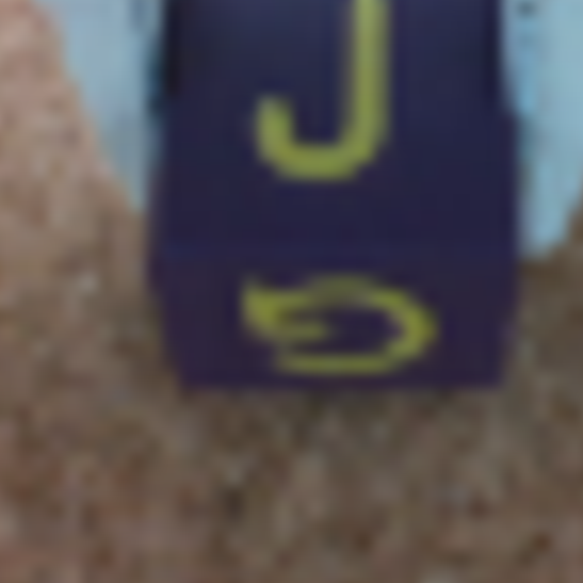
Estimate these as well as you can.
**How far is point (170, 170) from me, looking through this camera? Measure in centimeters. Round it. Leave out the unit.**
17

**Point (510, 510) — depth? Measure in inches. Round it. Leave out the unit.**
7

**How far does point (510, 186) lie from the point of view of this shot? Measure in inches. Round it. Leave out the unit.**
7

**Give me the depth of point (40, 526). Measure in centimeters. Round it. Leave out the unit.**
19

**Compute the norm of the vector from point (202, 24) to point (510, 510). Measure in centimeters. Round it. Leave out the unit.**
6

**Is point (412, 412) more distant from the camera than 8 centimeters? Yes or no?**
Yes.

